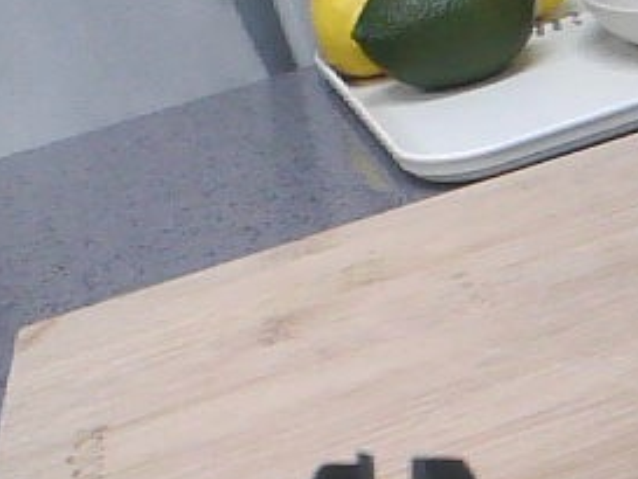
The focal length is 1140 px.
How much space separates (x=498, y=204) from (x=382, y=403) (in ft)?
0.383

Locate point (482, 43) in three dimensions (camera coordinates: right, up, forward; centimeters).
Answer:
(7.5, 9.0, 52.6)

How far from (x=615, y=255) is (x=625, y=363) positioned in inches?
2.27

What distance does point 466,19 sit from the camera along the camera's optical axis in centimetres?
51.9

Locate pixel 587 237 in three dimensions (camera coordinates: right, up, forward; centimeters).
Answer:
(7.8, 0.1, 32.6)

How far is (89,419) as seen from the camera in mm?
307

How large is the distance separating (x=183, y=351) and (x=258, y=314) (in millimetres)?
25

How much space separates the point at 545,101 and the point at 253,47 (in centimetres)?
25.1

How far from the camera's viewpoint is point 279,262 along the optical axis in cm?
37.1

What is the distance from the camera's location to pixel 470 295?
312mm

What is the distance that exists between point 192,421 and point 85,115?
424mm

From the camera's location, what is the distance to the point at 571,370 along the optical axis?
0.262 m

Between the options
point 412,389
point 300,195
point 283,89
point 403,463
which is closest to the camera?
point 403,463

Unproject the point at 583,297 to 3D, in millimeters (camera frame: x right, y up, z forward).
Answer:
(68, -15, 293)

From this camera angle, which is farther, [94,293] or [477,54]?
[477,54]

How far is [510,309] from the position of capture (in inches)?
11.76

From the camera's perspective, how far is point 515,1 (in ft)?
1.731

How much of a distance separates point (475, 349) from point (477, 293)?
0.103 feet

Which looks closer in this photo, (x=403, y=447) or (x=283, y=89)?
(x=403, y=447)

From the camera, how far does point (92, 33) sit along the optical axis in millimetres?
670

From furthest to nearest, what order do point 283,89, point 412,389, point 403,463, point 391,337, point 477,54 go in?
point 283,89
point 477,54
point 391,337
point 412,389
point 403,463

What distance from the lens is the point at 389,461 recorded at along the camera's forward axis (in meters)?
0.248

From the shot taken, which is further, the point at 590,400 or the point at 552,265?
the point at 552,265
